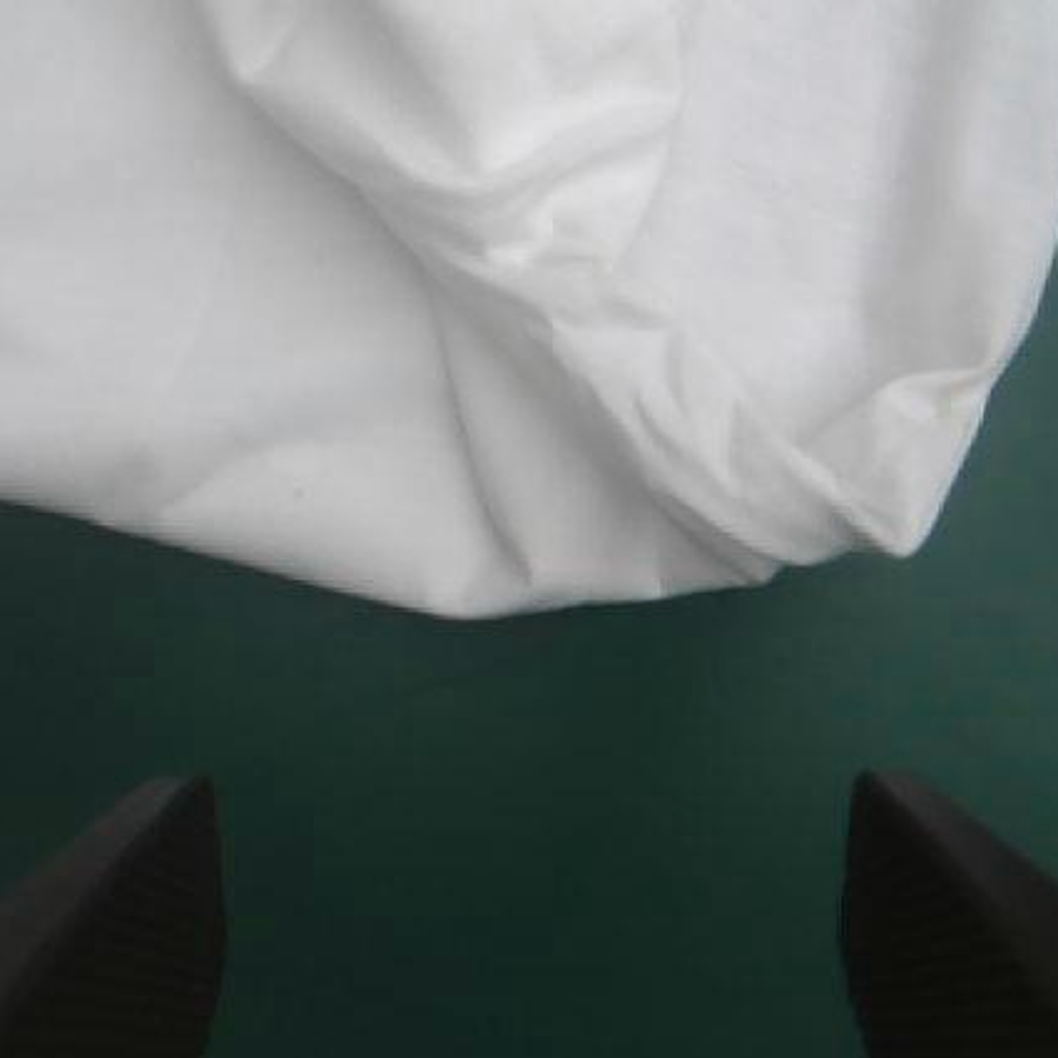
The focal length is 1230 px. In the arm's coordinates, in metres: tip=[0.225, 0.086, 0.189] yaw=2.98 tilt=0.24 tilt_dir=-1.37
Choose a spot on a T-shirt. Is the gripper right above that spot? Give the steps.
T-shirt: at (538, 322)
Where the gripper would land: (568, 625)
Offset right in the picture ≈ -0.006 m
Offset up in the picture ≈ 0.058 m
Picture right, in the arm's axes = (cos(yaw), sin(yaw)) = (cos(2.98), sin(2.98)) = (-0.987, 0.161)
Picture up, in the arm's axes = (-sin(yaw), cos(yaw)) = (-0.161, -0.987)
Move = offset right · picture right + offset up · picture up = -0.006 · (-0.987, 0.161) + 0.058 · (-0.161, -0.987) = (-0.003, -0.058) m
New position = tip + move = (0.225, 0.086) + (-0.003, -0.058) = (0.222, 0.028) m
Length of the move = √((-0.003)² + (-0.058)²) = 0.058 m
Lined up (within 0.02 m)? 0.058 ≥ 0.02, so no
